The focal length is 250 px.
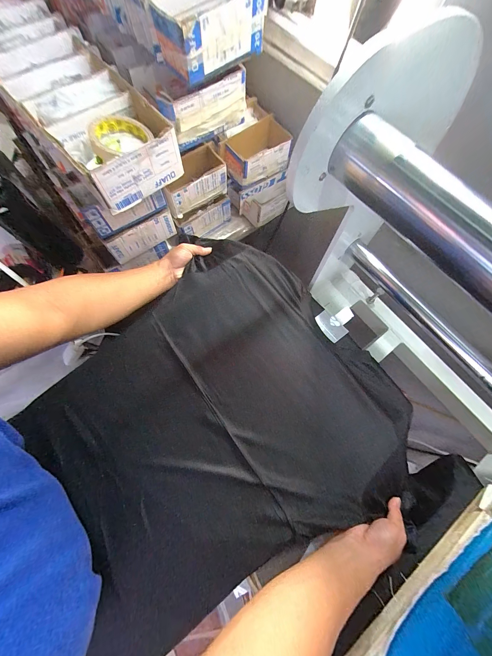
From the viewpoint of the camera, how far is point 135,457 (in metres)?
0.390

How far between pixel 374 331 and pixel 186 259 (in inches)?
19.06

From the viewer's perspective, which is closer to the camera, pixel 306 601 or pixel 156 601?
pixel 306 601

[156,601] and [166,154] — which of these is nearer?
[156,601]

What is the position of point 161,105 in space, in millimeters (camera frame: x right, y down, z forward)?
(-135, -359, 400)

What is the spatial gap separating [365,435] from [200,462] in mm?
273

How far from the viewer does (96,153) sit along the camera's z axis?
0.383m

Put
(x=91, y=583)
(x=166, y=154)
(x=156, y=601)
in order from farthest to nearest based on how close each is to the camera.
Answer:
(x=166, y=154) > (x=156, y=601) > (x=91, y=583)

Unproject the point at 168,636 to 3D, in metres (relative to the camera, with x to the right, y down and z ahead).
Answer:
(-0.099, 0.395, 0.319)

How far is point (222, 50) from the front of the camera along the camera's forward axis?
0.377 m

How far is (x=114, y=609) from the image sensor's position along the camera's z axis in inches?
12.46

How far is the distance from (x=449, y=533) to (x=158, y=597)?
1.378 ft

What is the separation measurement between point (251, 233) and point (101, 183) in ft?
1.426

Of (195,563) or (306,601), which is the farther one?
(195,563)

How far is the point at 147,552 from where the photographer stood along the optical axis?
346 mm

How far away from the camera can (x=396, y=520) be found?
0.379m

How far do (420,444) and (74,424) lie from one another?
114.3 centimetres

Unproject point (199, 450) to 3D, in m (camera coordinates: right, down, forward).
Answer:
(-0.074, 0.193, 0.393)

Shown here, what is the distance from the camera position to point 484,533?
33.4 cm

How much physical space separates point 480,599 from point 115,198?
2.419 ft

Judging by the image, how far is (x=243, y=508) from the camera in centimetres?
36.7

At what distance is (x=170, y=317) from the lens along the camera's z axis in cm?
46.3

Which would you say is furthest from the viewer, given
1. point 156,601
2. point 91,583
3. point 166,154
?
point 166,154
